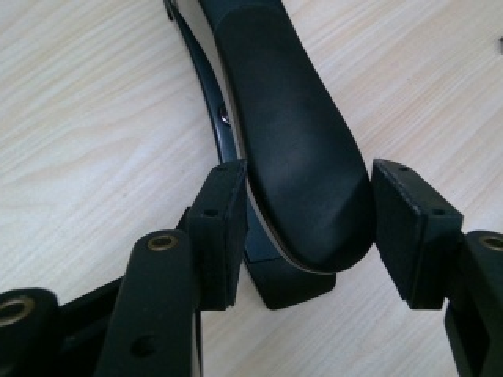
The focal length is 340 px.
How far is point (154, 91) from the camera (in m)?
0.208
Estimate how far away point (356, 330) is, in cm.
17.7
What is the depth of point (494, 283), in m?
0.060
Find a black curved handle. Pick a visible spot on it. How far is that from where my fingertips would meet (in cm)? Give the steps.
Where the fingertips would meet: pixel (317, 208), depth ≈ 11.2 cm
Black curved handle: pixel (310, 187), depth ≈ 10.0 cm
Ahead = object depth - fingertip depth = 10.0 - 11.2 = -1.2 cm
Right of the fingertips ≈ -0.3 cm
Down from the fingertips ≈ -0.7 cm
Straight-line distance = √(ahead² + right² + down²) = √((-1.2)² + (-0.3)² + (-0.7)²) = 1.4 cm
